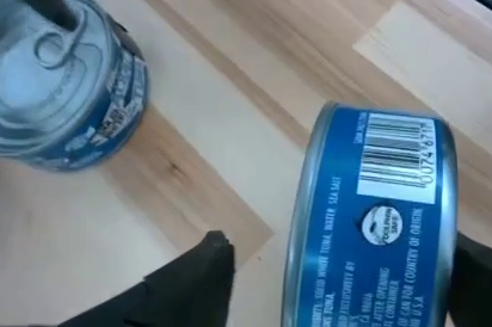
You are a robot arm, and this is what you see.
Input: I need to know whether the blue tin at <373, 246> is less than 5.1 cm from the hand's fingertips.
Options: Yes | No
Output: Yes
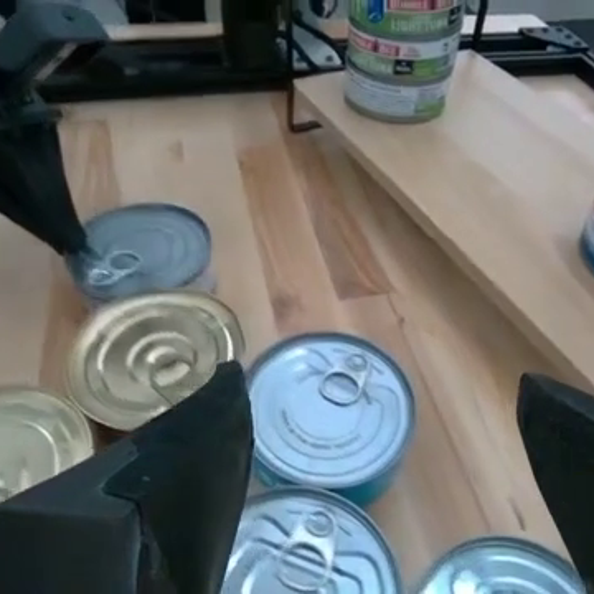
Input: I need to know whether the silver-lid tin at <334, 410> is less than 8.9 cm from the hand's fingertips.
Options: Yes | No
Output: No
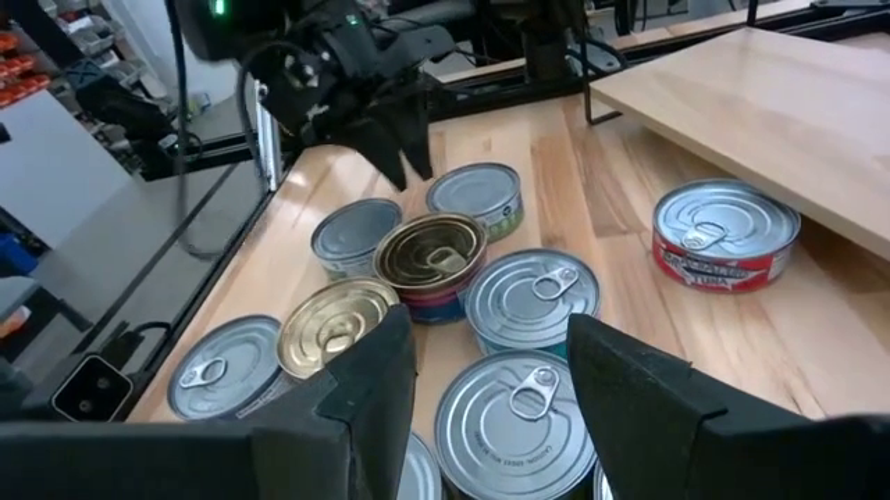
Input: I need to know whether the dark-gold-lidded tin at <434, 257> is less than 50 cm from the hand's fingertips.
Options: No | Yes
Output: Yes
